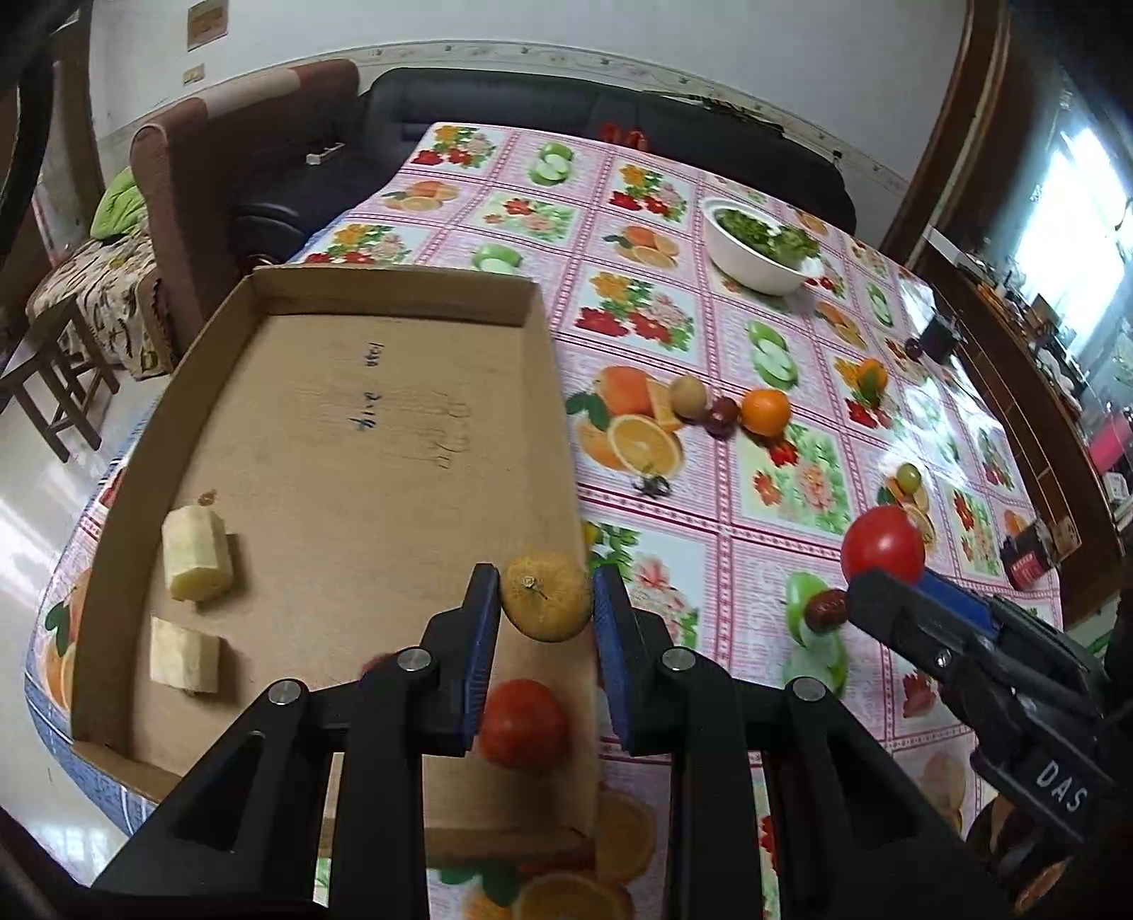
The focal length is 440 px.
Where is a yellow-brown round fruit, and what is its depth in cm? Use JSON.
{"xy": [547, 596], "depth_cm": 11.1}
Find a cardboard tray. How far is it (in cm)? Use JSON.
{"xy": [178, 397], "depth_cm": 17.1}
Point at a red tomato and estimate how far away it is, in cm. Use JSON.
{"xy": [525, 722], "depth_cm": 12.5}
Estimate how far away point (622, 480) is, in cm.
23.1
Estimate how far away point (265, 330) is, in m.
0.246
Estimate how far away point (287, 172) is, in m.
1.006
